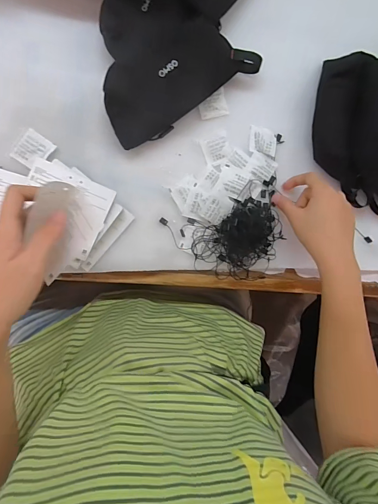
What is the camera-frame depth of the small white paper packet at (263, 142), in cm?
45.3
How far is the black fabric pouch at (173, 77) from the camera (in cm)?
41.3
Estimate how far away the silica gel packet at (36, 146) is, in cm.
40.4
